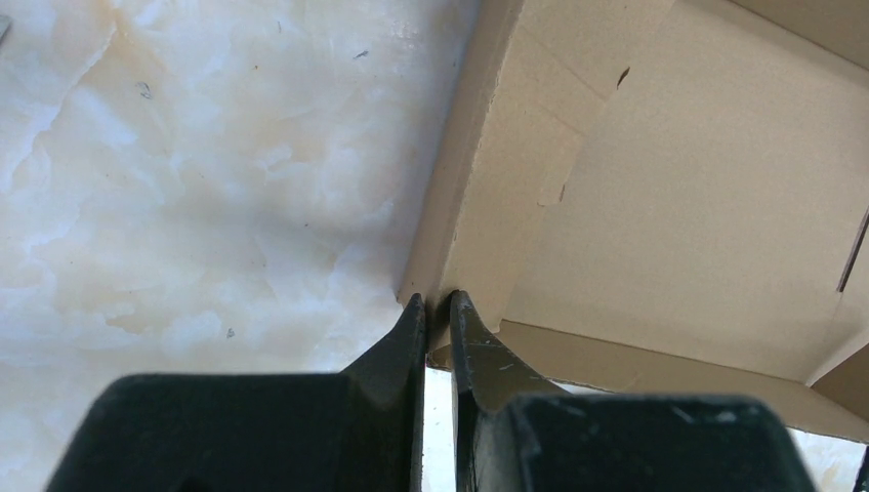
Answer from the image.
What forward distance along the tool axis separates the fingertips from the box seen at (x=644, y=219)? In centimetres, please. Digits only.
7.1
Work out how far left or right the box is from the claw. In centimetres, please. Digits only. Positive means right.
10.1
